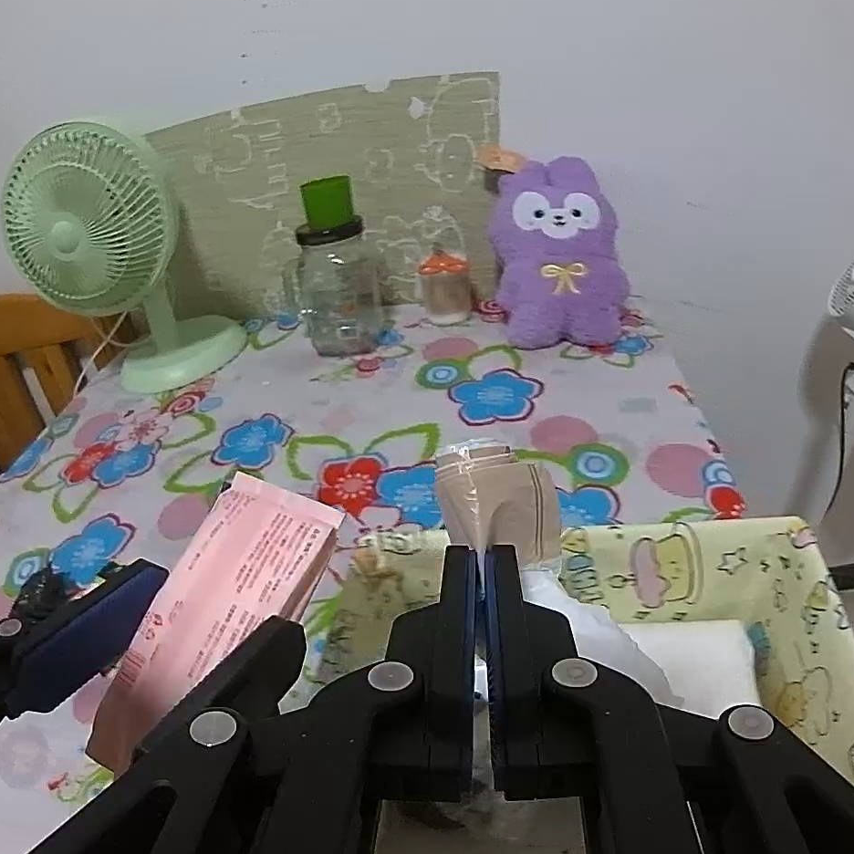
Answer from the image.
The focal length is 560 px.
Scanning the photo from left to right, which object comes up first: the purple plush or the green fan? The green fan.
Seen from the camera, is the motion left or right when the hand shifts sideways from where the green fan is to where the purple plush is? Right.
